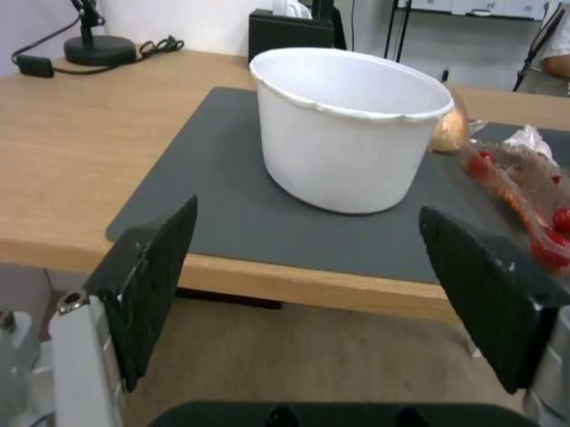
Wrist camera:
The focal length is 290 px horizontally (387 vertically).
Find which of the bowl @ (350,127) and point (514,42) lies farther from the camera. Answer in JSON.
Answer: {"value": "point (514,42)"}
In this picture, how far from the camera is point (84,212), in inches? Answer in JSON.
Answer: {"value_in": 11.5}
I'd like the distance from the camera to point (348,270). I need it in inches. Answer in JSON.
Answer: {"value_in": 10.6}
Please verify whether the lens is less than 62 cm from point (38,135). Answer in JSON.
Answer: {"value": true}
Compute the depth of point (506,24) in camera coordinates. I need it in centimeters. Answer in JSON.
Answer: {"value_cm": 275.6}
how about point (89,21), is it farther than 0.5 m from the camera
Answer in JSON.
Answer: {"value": true}
